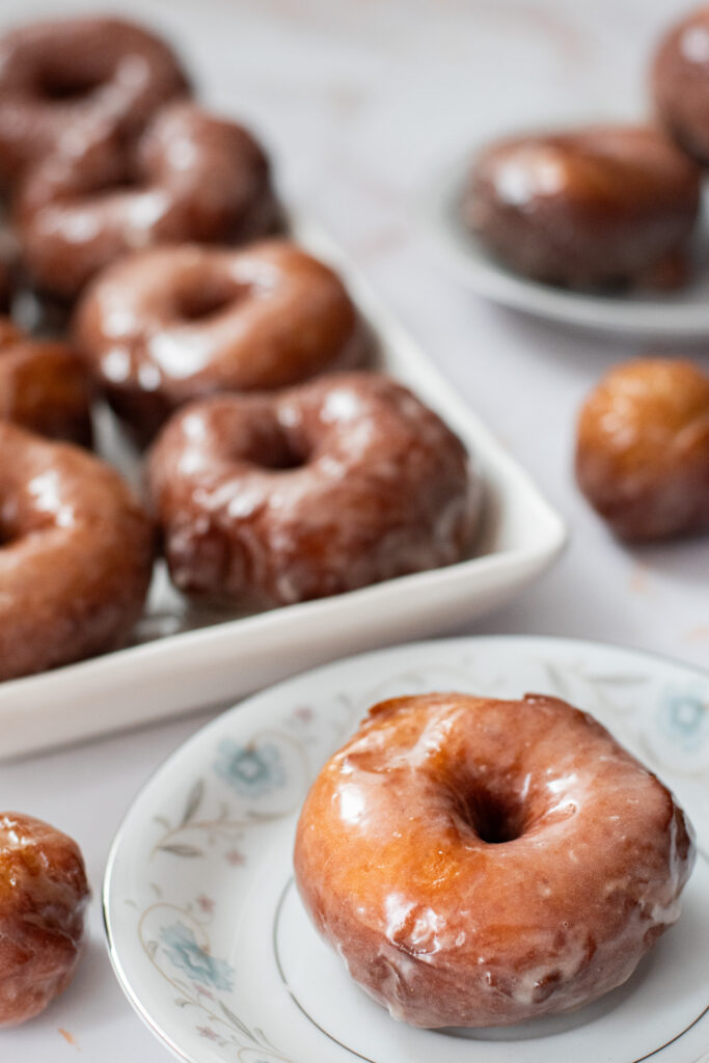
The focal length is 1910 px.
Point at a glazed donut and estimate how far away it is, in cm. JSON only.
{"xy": [489, 860], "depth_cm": 40.1}
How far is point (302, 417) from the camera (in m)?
0.56
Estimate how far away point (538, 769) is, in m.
0.42
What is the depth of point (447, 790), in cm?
42.2
